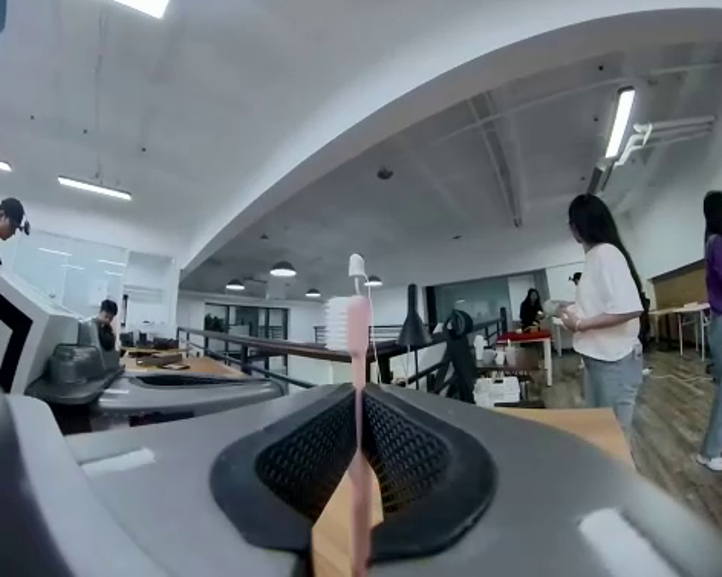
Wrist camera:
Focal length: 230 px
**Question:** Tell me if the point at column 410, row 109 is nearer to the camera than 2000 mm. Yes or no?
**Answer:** yes

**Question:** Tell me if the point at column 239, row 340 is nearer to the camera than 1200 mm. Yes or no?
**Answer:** no

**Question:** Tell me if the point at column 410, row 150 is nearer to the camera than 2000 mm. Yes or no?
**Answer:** no

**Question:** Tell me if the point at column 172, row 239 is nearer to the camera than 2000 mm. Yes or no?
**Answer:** no

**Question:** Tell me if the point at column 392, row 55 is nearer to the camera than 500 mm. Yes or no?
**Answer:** no

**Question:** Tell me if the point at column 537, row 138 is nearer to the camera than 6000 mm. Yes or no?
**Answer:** yes

